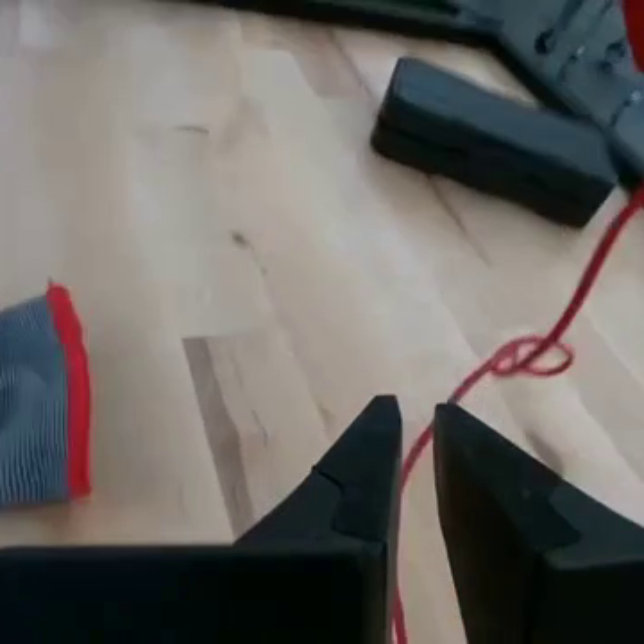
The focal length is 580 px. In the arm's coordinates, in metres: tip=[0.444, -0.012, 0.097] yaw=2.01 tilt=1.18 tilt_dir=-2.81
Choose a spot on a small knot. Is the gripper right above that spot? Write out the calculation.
Small knot: at (532, 355)
Where the gripper would land: (316, 615)
Offset right in the picture ≈ 0.100 m
Offset up in the picture ≈ 0.131 m
Picture right, in the arm's axes = (cos(yaw), sin(yaw)) = (cos(2.01), sin(2.01)) = (-0.425, 0.905)
Picture up, in the arm's axes = (-sin(yaw), cos(yaw)) = (-0.905, -0.425)
Move = offset right × picture right + offset up × picture up = 0.100 × (-0.425, 0.905) + 0.131 × (-0.905, -0.425) = (-0.161, 0.035) m
New position = tip + move = (0.444, -0.012) + (-0.161, 0.035) = (0.283, 0.023) m
Distance to move = √((-0.161)² + 0.035²) = 0.165 m
Lined up (within 0.02 m)? 0.165 ≥ 0.02, so no
